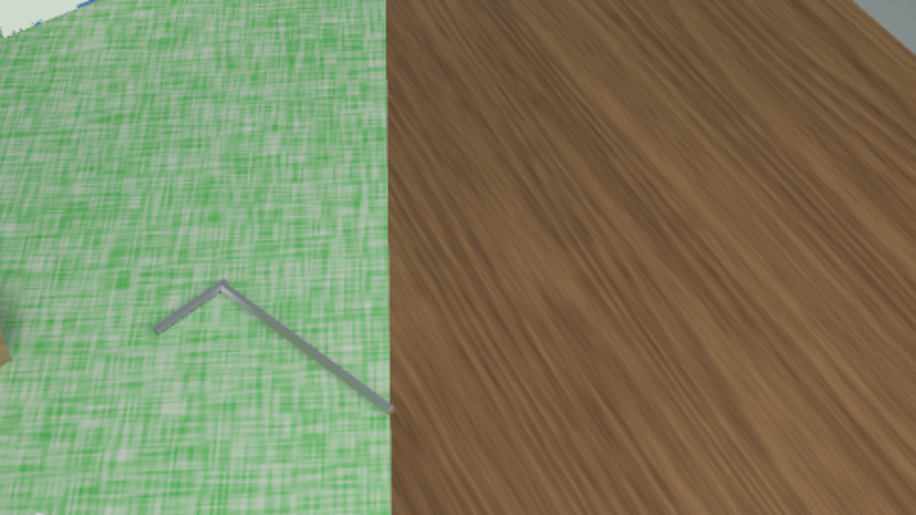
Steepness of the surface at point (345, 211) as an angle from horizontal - 0°
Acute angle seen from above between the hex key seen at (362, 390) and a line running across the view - 43°
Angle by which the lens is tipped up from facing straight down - 46°
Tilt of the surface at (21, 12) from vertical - 0°
